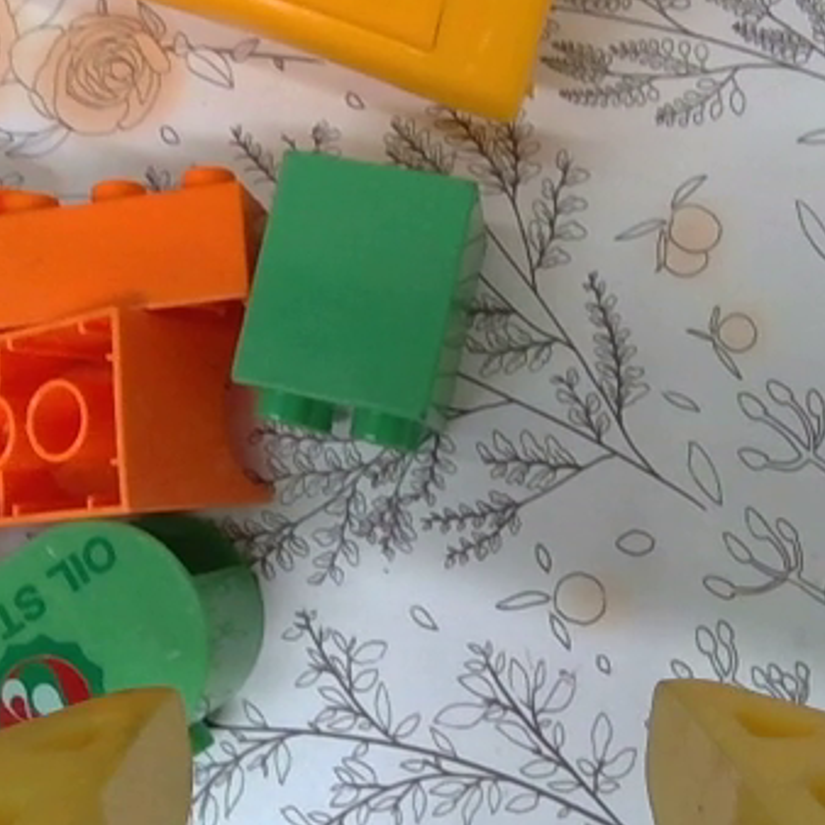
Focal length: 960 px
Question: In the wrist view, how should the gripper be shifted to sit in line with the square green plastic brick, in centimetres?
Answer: 0.8cm left, then 1.9cm up

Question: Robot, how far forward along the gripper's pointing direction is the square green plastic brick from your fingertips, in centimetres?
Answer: 6.9cm

